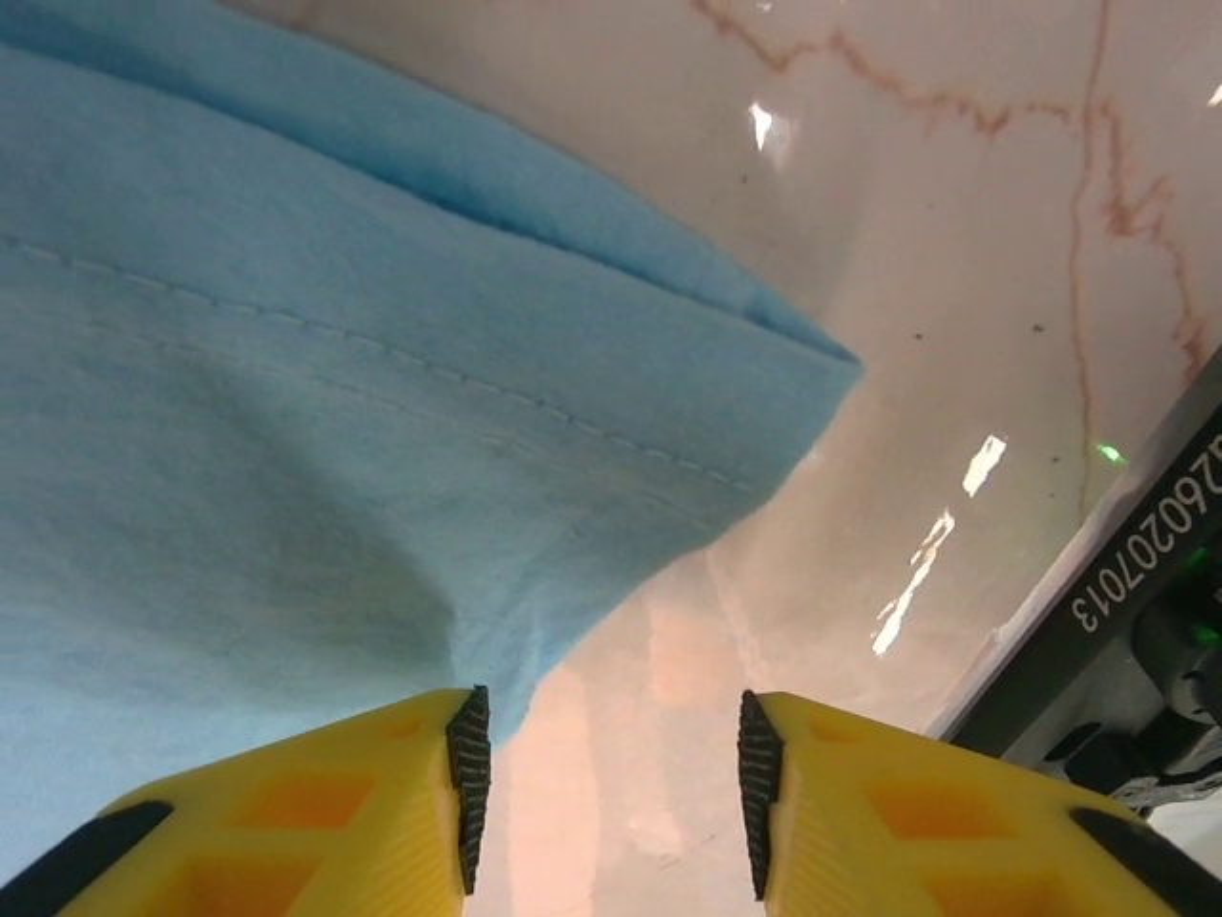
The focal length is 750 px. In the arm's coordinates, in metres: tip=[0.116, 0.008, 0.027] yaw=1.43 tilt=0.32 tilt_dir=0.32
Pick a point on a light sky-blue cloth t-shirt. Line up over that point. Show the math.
Light sky-blue cloth t-shirt: at (371, 390)
Spot straight below the gripper: (602, 628)
Offset right in the picture ≈ -0.021 m
Offset up in the picture ≈ 0.044 m
Picture right, in the arm's axes = (cos(yaw), sin(yaw)) = (cos(1.43), sin(1.43)) = (0.140, 0.990)
Picture up, in the arm's axes = (-sin(yaw), cos(yaw)) = (-0.990, 0.140)
Move = offset right * picture right + offset up * picture up = -0.021 * (0.140, 0.990) + 0.044 * (-0.990, 0.140) = (-0.046, -0.015) m
Target = tip + move = (0.116, 0.008) + (-0.046, -0.015) = (0.070, -0.007) m
Distance to move = sqrt((-0.046)^2 + (-0.015)^2) = 0.048 m
Lined up before the move (within 0.02 m)? 0.048 >= 0.02, so no
